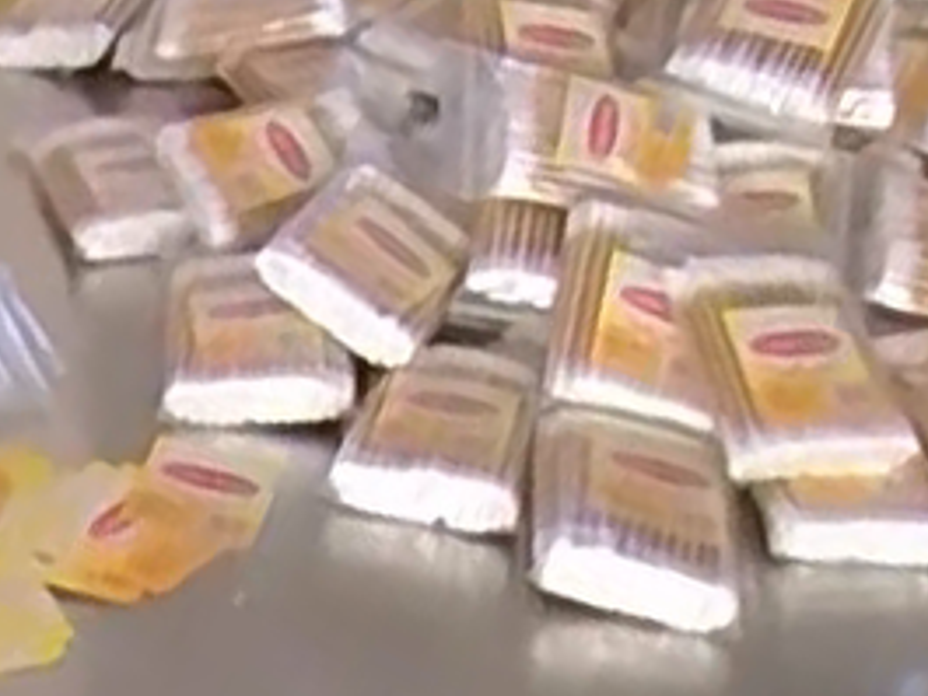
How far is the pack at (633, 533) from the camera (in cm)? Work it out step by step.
Opposite edges: (631, 417), (632, 620)
Real size ≈ 5.7 cm
Size in pixels = √((632 - 631)² + (620 - 417)²) = 203 px
Focal length ≈ 2120 px
Depth = focal length × real size / size in pixels = 2120 × 5.7 / 203 = 59.5 cm
